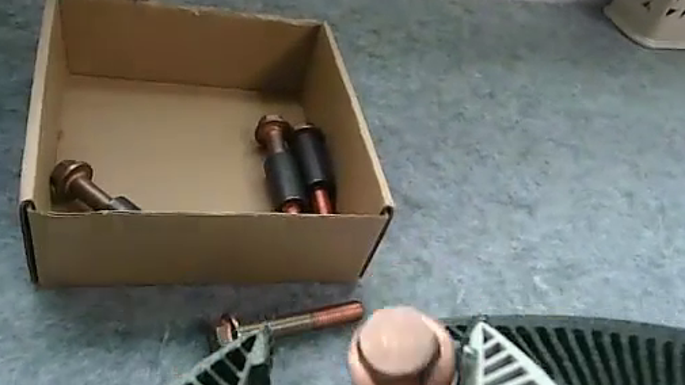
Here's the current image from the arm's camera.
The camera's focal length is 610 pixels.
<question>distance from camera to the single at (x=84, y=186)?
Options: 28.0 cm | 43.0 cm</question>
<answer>28.0 cm</answer>
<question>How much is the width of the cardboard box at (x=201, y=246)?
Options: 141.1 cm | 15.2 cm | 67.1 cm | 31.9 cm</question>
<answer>15.2 cm</answer>
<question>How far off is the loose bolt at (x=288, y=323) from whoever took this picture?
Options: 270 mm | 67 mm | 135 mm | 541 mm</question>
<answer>270 mm</answer>
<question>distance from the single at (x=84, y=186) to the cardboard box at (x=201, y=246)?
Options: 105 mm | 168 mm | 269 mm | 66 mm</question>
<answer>66 mm</answer>
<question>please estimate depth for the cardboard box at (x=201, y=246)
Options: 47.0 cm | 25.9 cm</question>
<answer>25.9 cm</answer>
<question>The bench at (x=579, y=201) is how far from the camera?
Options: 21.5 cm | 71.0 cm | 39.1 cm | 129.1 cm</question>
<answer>39.1 cm</answer>
